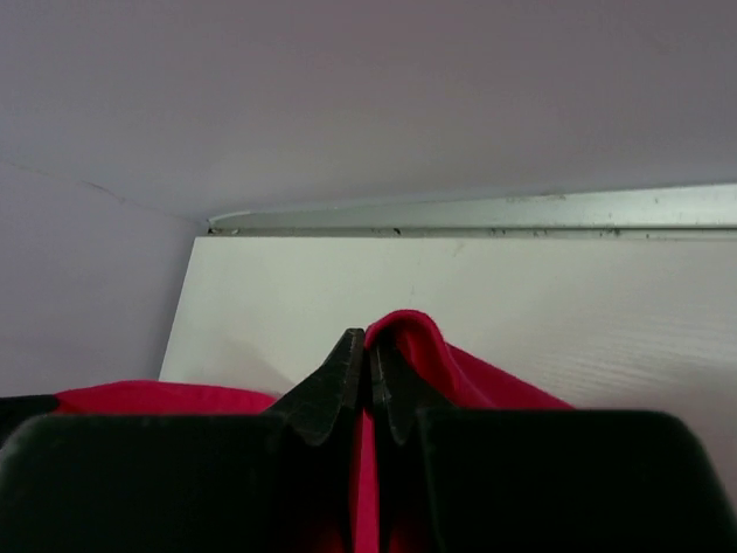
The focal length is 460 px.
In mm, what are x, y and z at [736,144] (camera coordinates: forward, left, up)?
(183, -148, 53)

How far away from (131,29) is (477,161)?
186mm

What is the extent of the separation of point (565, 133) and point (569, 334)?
0.331 feet

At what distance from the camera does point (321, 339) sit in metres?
0.415

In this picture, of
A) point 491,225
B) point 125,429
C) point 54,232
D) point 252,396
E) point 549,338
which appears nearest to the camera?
point 125,429

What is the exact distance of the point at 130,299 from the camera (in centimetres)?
77.1

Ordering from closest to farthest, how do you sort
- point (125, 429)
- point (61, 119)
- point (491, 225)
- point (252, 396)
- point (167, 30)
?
1. point (125, 429)
2. point (167, 30)
3. point (491, 225)
4. point (61, 119)
5. point (252, 396)

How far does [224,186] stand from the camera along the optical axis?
1.615ft

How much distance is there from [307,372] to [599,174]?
28.8 centimetres

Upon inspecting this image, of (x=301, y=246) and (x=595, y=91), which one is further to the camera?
(x=301, y=246)

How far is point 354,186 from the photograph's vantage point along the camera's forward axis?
38.1cm

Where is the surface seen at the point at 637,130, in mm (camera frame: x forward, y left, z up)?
(191, -113, 61)

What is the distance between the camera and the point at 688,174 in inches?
8.42

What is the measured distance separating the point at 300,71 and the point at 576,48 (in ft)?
0.380

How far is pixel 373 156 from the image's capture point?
0.969 feet

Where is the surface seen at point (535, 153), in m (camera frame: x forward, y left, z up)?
(0.236, -0.086, 0.063)

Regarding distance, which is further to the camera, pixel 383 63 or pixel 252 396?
pixel 252 396

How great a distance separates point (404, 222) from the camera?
370 millimetres

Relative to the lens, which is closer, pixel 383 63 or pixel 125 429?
pixel 125 429

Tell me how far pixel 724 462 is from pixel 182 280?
80.0 cm

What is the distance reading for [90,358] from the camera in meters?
0.742

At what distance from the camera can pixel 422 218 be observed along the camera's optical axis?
1.169 feet

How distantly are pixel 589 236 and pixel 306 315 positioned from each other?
27.2cm
